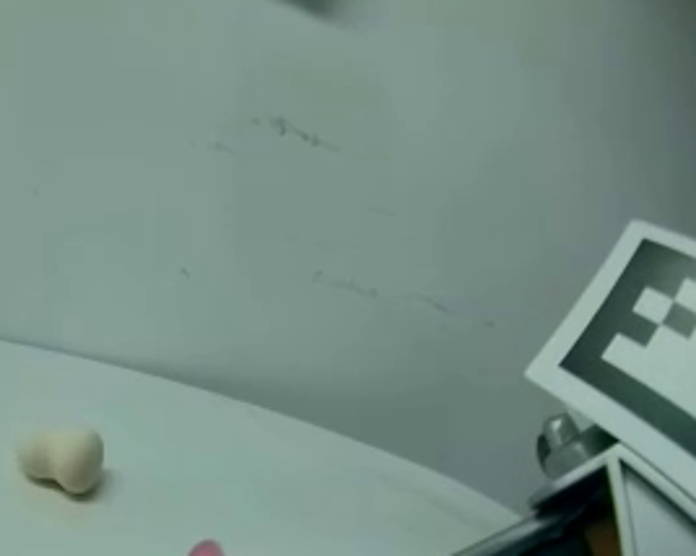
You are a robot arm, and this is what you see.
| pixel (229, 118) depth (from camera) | 43.5 cm |
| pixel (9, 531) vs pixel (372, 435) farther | pixel (372, 435) |
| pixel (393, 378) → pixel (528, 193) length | 35.3 cm |
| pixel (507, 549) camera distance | 9.3 cm |
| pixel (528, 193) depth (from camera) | 63.4 cm |
